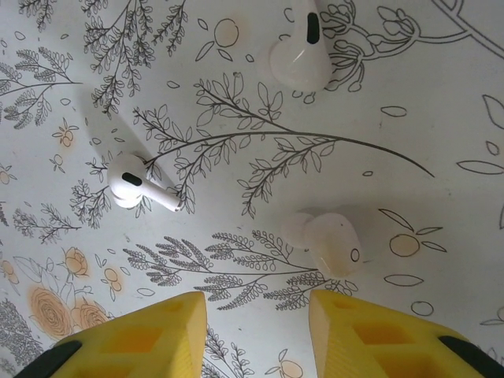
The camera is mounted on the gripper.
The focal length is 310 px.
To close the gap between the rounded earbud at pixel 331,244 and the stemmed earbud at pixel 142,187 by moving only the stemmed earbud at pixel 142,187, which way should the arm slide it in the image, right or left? right
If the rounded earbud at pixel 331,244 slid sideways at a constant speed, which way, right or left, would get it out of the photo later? left
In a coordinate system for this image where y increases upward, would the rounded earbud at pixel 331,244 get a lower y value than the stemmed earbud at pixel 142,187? yes
